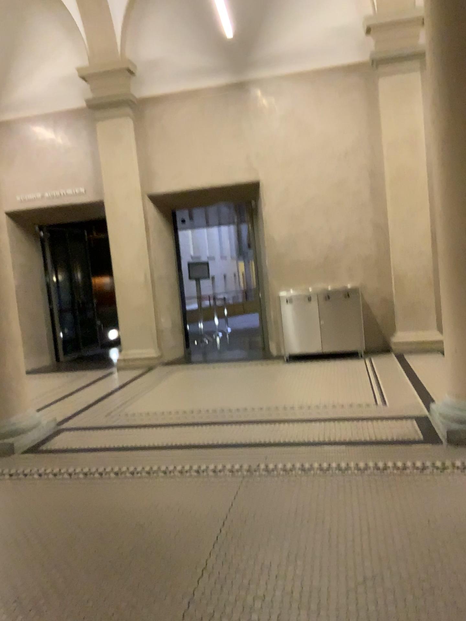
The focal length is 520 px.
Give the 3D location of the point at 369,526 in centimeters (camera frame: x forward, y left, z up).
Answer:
(277, -73, -119)

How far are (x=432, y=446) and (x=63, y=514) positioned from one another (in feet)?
8.58

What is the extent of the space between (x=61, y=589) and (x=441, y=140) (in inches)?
148

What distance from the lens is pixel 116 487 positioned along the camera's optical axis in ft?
11.8

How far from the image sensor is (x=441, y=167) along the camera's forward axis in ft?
12.7

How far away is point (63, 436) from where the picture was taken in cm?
473

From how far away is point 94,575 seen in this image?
2.55 meters

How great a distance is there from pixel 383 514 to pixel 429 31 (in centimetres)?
344

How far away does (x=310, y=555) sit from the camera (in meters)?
2.55

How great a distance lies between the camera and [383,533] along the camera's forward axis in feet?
8.79

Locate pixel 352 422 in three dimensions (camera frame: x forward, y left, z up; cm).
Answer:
(454, -105, -104)

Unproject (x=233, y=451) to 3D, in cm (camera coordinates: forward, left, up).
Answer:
(412, -1, -117)

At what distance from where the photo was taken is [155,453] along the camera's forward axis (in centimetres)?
422

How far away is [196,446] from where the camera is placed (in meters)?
4.32

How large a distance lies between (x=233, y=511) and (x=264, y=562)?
58cm

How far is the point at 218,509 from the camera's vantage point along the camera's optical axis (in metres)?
3.13
